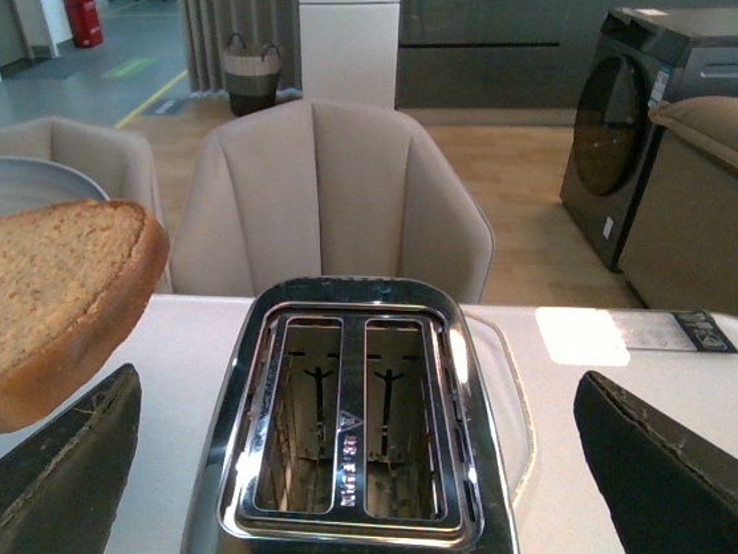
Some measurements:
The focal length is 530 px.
Query: Is the bread near (15, 310) further left than the gripper is? True or false?
Result: true
Query: How far does the arm still need to advance before the fingertips are even with the chrome two-slot toaster near (348, 427)? (Unit: cm) No need to be exact.
Result: 12 cm
Query: how far do the fingers have to go forward to get to the bread near (15, 310)
(Unit: cm) No need to be exact.
Result: 8 cm
